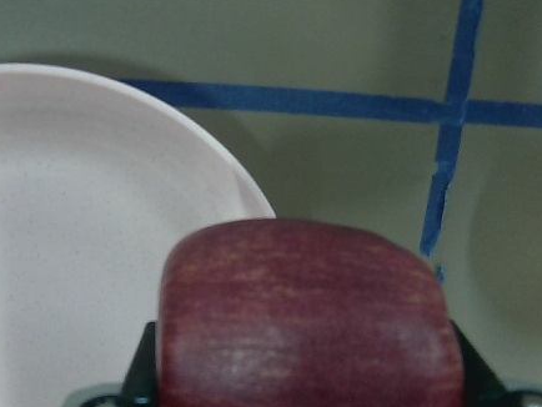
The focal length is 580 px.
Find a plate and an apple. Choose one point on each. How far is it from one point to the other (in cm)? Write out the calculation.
Plate: at (24, 197), depth ≈ 22.6 cm
Apple: at (310, 355), depth ≈ 12.5 cm
Offset across the image ≈ 10.7 cm
Depth offset = 22.6 − 12.5 = 10.1 cm
Distance = √(offset across the image² + depth offset²) = √(10.7² + 10.1²) = 14.7 cm
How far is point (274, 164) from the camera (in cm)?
23.7
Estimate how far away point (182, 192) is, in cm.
22.9
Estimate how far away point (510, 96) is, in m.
0.24
